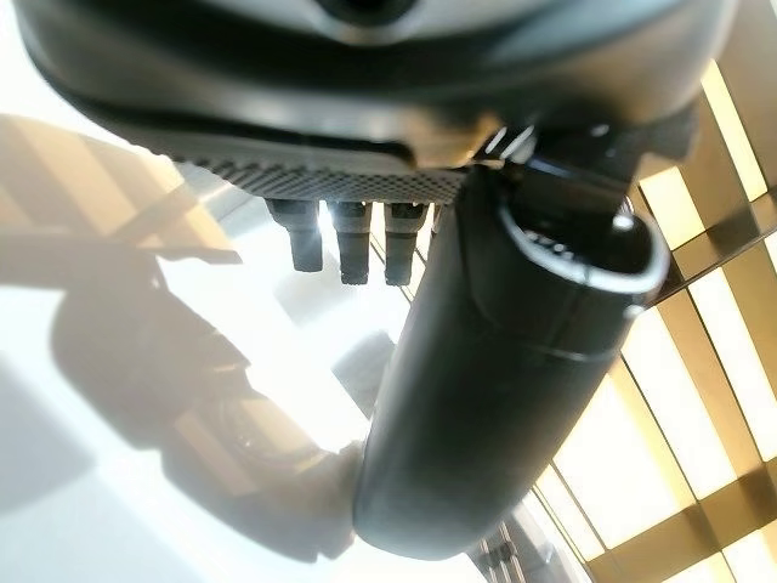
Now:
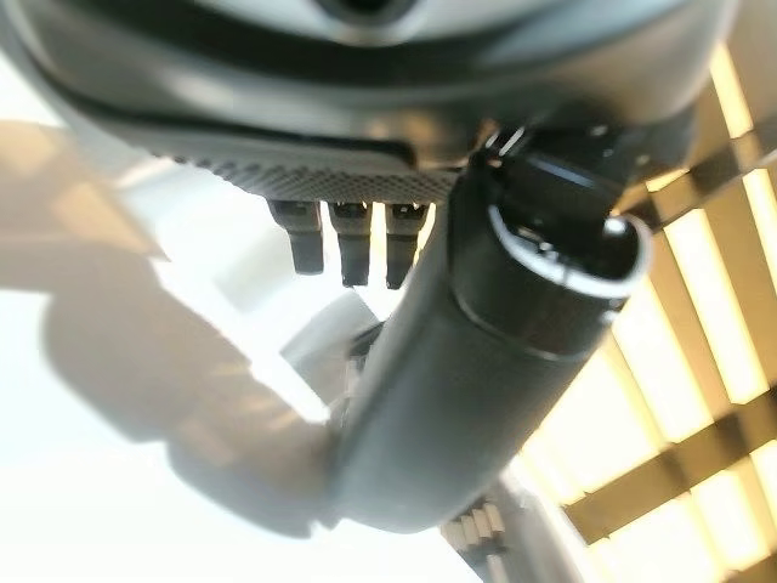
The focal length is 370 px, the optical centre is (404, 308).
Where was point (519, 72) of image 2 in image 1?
on the gripper
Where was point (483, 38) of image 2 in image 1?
on the gripper
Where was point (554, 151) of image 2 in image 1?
on the gripper
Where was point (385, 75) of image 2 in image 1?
on the gripper
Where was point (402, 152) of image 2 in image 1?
on the gripper
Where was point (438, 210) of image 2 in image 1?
on the gripper
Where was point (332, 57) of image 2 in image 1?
on the gripper
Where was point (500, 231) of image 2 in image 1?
moved
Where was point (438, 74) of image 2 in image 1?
on the gripper
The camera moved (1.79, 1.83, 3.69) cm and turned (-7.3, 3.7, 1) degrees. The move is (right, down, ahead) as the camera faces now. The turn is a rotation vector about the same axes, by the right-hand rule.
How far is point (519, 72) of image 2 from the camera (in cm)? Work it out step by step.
In image 1: it moves with the camera, so can't triangulate
Depth ~ 4.3 cm
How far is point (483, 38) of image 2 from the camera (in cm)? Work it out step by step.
In image 1: it moves with the camera, so can't triangulate
Depth ~ 4.0 cm
